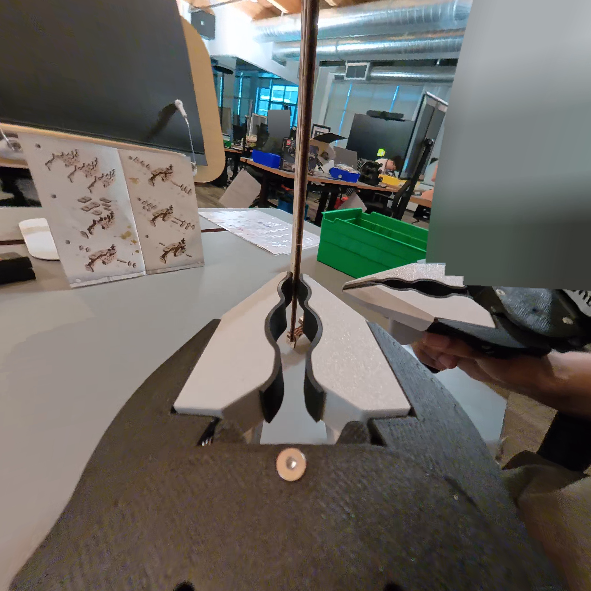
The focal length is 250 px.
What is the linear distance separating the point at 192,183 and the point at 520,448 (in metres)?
1.589

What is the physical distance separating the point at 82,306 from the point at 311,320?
1.001 ft

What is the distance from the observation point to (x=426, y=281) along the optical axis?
191 mm

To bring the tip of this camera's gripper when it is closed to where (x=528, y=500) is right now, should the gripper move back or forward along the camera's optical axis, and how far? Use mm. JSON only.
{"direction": "forward", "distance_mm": 32}

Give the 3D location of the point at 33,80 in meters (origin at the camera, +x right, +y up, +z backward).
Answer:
(-0.287, 0.236, -0.271)

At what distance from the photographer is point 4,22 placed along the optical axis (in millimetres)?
255

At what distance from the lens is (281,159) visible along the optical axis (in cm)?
234.3

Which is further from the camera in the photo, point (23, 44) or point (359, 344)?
point (23, 44)

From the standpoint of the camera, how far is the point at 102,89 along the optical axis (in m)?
0.312

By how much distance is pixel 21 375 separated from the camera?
201 millimetres

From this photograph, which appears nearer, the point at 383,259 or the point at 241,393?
the point at 241,393

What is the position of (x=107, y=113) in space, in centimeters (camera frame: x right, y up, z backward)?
(-24.1, 23.4, -31.8)

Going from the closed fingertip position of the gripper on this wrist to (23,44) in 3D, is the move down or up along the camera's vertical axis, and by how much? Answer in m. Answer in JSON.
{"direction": "up", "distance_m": 0.254}

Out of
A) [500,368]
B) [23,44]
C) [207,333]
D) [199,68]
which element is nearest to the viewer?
[207,333]

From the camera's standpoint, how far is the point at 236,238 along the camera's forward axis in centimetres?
56.3

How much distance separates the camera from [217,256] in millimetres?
465

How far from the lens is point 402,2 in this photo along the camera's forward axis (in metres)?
3.631

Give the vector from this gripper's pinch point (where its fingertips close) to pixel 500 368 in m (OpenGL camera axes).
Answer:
(0.172, -0.076, -0.056)

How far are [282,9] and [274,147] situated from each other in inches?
183.31

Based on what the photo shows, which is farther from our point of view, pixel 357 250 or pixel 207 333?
pixel 357 250

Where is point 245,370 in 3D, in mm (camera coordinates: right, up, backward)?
(-15, -22, -74)

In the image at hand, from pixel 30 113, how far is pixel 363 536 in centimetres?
44.9

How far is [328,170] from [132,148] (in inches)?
129.66

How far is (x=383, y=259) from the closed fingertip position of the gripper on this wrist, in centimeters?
35.0

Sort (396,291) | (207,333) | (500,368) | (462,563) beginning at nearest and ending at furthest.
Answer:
(462,563)
(207,333)
(396,291)
(500,368)

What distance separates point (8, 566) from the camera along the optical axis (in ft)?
0.399
